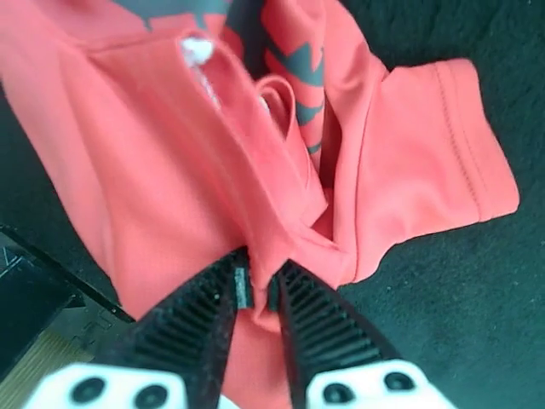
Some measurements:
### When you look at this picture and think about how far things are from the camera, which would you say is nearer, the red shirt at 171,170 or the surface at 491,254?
the red shirt at 171,170

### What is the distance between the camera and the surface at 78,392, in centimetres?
7.0 centimetres

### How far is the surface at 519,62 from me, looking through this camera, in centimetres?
17.7 centimetres

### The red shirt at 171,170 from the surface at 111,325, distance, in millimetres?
142 millimetres

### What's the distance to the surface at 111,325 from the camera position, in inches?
8.9 inches

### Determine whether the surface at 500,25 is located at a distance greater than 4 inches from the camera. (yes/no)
yes

